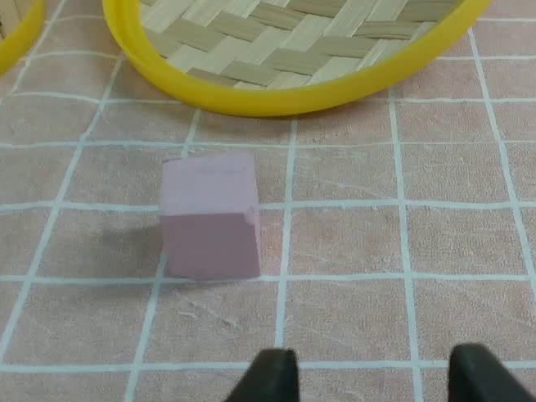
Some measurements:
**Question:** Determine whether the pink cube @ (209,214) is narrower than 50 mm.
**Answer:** Yes

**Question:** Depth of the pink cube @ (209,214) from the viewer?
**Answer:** 0.265 m

